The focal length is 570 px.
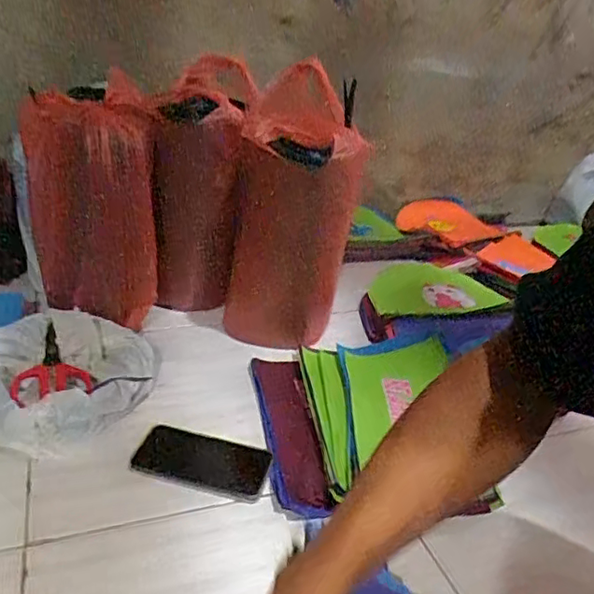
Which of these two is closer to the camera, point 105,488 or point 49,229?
point 105,488

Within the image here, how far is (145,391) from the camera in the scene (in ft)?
2.58

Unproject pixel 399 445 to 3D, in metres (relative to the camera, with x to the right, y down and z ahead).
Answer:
(0.072, 0.105, 0.402)

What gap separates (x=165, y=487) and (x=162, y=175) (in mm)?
380

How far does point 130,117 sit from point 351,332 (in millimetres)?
629

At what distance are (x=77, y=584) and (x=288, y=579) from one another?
0.932 feet

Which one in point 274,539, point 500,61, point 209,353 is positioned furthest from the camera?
point 500,61

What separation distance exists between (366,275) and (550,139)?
2.583 feet

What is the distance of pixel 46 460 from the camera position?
66.3 cm

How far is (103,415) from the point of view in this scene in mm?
699

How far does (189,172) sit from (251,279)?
352mm

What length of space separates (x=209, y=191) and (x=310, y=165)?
155mm

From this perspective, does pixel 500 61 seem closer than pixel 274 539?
No

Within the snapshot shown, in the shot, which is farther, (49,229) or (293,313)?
(293,313)

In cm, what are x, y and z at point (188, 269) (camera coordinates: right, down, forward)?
(-18.5, -4.7, 97.3)

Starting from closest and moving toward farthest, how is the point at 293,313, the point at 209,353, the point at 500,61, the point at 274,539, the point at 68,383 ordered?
the point at 274,539 → the point at 68,383 → the point at 209,353 → the point at 293,313 → the point at 500,61

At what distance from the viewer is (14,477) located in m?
0.64

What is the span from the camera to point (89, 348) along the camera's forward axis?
2.588 feet

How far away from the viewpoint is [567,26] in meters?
1.38

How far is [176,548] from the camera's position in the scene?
586 mm

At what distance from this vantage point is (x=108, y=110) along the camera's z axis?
0.58m

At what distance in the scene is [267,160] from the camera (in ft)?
2.52

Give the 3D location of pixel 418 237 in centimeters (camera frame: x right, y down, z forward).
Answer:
(29.7, -14.5, 139.5)
